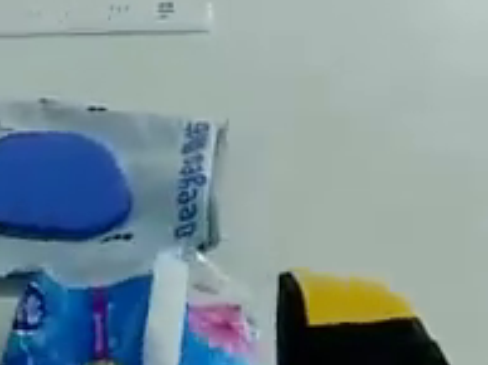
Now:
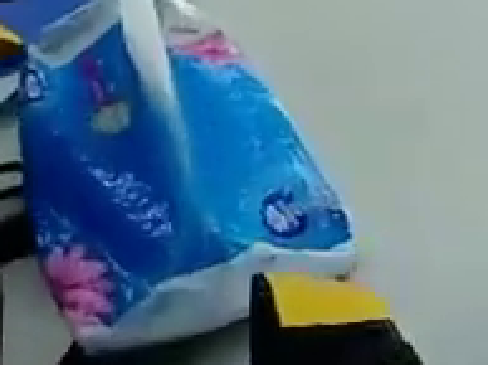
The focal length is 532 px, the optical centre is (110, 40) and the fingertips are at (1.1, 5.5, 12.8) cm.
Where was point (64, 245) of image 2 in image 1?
out of view
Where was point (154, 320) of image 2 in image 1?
out of view
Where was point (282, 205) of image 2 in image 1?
out of view
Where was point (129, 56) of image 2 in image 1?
[143, 340]
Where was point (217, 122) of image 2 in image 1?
out of view
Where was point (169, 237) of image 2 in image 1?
out of view
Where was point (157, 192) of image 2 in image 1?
out of view
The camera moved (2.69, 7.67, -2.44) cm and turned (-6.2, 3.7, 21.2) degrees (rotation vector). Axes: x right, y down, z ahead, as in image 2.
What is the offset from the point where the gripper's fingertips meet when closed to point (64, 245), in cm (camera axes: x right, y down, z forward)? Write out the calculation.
In image 1: out of view, so can't triangulate
Depth ~ 18.1 cm
Right of the camera ~ -1.7 cm
Down from the camera ~ 7.4 cm
From the fingertips = (right, down, depth) - fingertips = (-1.7, 7.4, 18.1) - (1.1, 5.5, 12.8) = (-2.8, 1.9, 5.3) cm
Between the fingers? no
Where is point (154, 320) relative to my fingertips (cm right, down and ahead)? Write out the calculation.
In image 1: out of view, so can't triangulate
Depth ~ 15.4 cm
Right of the camera ~ 1.4 cm
Down from the camera ~ 9.0 cm
From the fingertips = (right, down, depth) - fingertips = (1.4, 9.0, 15.4) - (1.1, 5.5, 12.8) = (0.3, 3.5, 2.6) cm
Between the fingers? no
